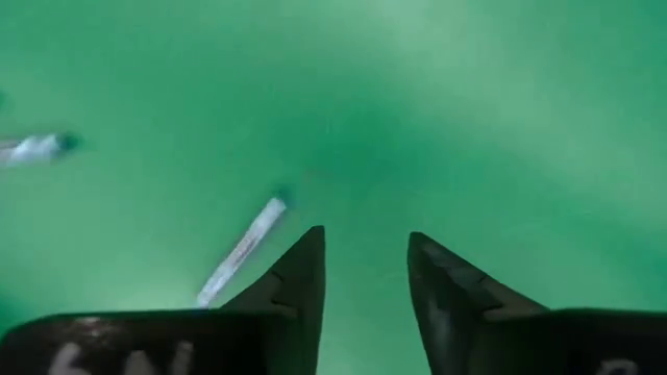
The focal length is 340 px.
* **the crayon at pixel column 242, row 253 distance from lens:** 0.173 meters
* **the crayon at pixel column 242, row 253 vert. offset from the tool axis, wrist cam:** down 0.036 meters
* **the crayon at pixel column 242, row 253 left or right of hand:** left
